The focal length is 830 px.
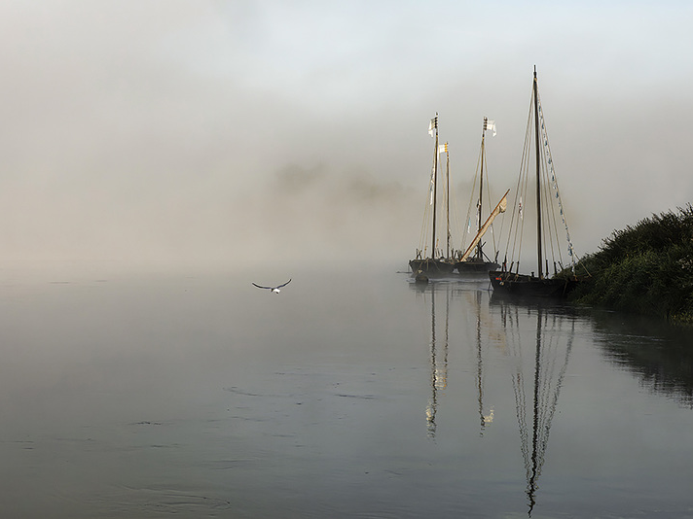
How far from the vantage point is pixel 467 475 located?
13626 mm

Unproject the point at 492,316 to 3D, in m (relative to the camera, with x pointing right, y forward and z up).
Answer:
(8.01, 45.41, -3.13)

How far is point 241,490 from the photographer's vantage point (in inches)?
508

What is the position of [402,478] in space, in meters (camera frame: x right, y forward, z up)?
(0.91, 13.50, -3.58)

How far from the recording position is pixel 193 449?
15.5 m

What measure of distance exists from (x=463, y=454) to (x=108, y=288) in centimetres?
6551

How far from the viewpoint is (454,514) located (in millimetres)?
11709

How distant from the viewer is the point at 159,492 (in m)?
12.9

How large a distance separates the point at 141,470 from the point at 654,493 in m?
8.33

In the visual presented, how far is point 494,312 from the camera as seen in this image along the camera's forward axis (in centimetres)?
4809

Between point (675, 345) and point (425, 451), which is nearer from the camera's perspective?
point (425, 451)

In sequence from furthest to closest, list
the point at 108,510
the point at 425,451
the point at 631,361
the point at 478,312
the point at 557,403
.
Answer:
the point at 478,312 → the point at 631,361 → the point at 557,403 → the point at 425,451 → the point at 108,510

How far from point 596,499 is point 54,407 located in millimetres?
13434

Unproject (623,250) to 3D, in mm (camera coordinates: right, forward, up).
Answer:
(16897, 50273, 563)

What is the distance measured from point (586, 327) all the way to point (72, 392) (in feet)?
79.7

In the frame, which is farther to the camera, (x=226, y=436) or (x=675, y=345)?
(x=675, y=345)

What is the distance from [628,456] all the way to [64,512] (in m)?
9.66

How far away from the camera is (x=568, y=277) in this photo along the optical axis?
2123 inches

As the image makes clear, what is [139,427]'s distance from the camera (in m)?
17.8

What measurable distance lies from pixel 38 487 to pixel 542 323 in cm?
3122

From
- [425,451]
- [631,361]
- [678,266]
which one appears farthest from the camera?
[678,266]

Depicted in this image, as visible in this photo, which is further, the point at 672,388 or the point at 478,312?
the point at 478,312

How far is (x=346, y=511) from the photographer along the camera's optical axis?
38.9 ft
